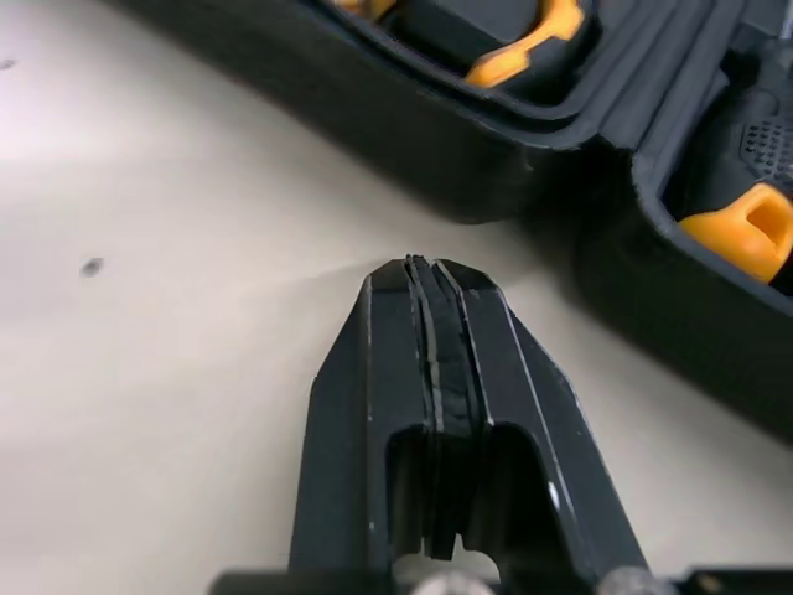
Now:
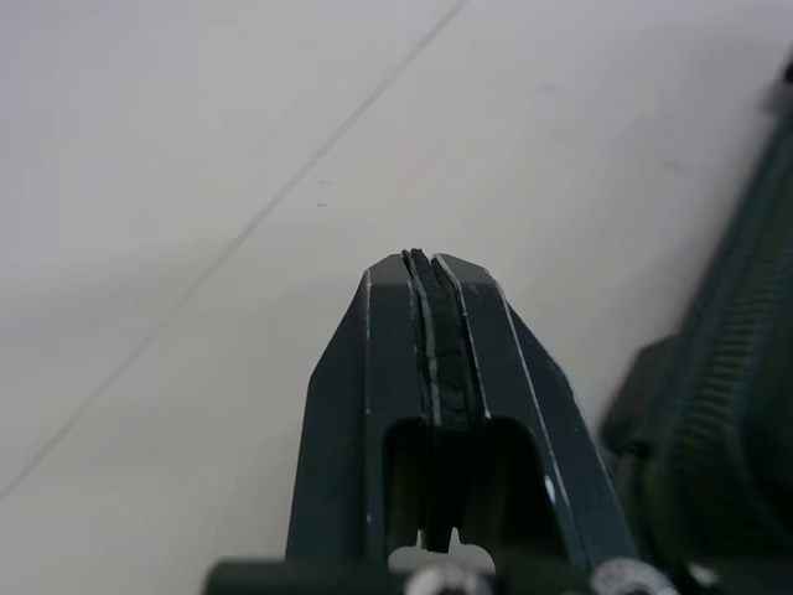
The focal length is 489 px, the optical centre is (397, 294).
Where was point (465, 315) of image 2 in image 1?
on the gripper
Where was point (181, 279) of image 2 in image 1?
out of view
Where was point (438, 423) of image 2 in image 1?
on the gripper
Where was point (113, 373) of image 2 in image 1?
out of view
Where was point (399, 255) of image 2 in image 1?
on the gripper
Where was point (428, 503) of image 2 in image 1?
on the gripper
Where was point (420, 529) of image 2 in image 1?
on the gripper
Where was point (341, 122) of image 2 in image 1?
out of view
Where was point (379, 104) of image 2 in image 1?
out of view
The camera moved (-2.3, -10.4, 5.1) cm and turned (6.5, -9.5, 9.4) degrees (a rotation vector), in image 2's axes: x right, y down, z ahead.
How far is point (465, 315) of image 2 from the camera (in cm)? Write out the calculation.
Same point in image 1: it moves with the camera, so can't triangulate
Depth by eye: about 6.5 cm
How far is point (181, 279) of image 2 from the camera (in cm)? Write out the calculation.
Same point in image 1: out of view, so can't triangulate
Depth by eye: about 13.7 cm
